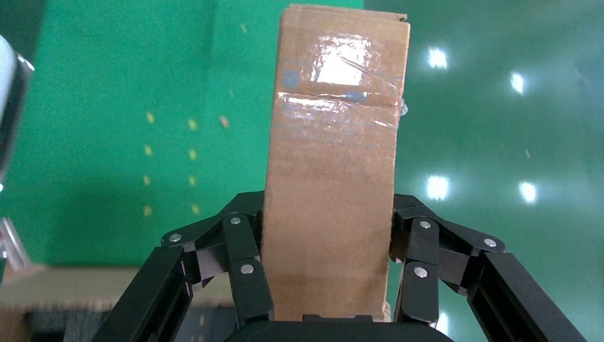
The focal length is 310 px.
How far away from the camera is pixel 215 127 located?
0.505 metres

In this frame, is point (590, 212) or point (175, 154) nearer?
point (175, 154)

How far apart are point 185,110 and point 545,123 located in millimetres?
797

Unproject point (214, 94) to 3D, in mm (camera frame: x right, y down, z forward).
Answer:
(-149, -132, 512)

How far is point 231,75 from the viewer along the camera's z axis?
0.525m

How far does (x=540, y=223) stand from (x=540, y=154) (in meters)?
0.158

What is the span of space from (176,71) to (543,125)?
0.808 meters

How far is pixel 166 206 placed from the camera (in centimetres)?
46.5

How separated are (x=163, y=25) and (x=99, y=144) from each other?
21.7 centimetres

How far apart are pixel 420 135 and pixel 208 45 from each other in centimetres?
43.6

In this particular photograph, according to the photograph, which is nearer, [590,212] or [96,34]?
[96,34]

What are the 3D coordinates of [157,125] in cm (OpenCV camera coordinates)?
(-22.7, -7.7, 47.9)

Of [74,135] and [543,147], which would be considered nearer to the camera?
[74,135]

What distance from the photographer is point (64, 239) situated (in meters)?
0.423

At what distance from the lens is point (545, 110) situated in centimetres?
73.5

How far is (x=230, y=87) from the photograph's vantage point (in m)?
0.522

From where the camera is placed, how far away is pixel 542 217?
69.6 cm

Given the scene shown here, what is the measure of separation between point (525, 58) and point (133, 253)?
3.005 ft

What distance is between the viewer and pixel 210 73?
20.28 inches

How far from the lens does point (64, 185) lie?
1.416ft

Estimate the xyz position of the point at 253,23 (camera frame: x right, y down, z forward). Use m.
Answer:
(-0.089, -0.269, 0.550)
